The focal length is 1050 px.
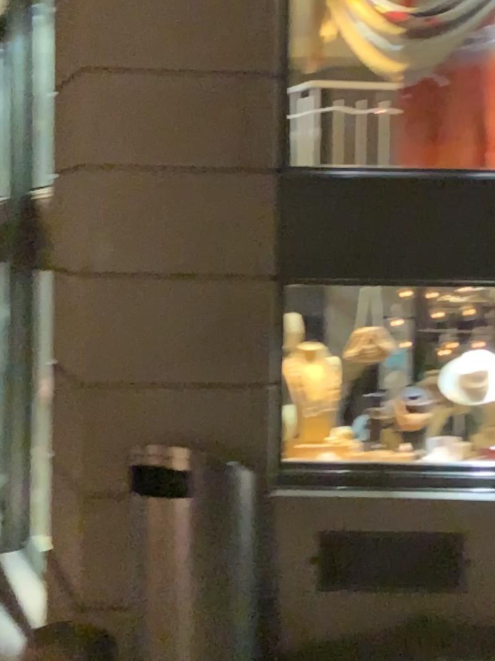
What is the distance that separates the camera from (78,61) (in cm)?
445

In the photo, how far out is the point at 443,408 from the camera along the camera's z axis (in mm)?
4938

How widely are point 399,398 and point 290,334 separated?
0.62 meters

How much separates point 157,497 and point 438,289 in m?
1.58

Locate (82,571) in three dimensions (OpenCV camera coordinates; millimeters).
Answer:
(-728, 1064, 4756)

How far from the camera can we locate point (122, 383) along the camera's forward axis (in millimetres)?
4553

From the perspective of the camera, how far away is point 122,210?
4.48m

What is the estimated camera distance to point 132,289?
4.51 meters

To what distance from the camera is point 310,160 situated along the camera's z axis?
15.3 ft

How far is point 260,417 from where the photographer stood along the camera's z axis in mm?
4589

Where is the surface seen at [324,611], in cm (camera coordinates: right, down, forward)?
(34, 123, 467)

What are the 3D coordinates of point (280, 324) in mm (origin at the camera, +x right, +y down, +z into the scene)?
(148, -29, 4707)

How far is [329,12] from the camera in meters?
4.78

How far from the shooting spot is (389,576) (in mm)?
4650
